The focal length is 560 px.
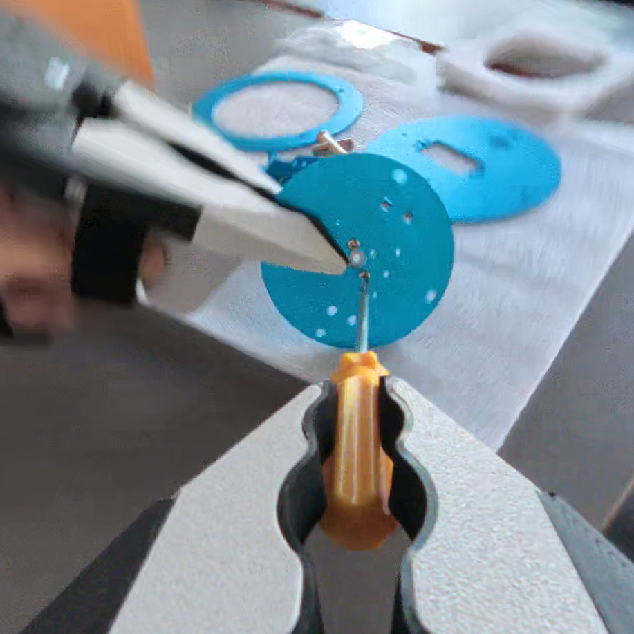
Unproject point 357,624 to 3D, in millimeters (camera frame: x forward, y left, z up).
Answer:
(162, -13, -100)

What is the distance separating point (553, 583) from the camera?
0.227 ft

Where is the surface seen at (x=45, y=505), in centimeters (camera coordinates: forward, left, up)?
(21.4, 10.4, -7.5)

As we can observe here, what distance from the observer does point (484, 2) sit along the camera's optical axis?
578 mm

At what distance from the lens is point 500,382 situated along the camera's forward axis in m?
0.227

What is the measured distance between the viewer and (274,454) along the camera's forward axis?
0.102 meters

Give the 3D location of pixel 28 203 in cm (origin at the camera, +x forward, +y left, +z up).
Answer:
(22.3, 10.1, 3.5)

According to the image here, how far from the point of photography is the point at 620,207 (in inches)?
12.28

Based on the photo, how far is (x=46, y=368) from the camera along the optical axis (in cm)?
27.1

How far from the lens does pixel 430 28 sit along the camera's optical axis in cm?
54.1

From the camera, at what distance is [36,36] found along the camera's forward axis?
0.747ft

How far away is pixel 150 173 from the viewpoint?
7.90 inches
